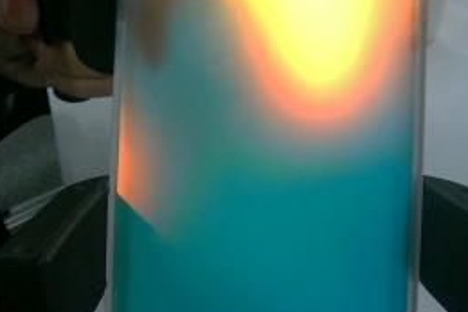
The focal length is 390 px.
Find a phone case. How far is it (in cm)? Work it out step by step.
Pixel: (267, 175)
Edge pixels: (112, 175), (418, 184)
Apparent span = √((418 − 112)² + (184 − 175)²) = 306 px
True span ≈ 6.6 cm
Depth = focal length × true span ÷ apparent span = 390 × 6.6 ÷ 306 = 8.4 cm
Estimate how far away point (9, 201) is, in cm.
159.8
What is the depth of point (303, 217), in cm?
8.2
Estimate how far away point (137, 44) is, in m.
0.087
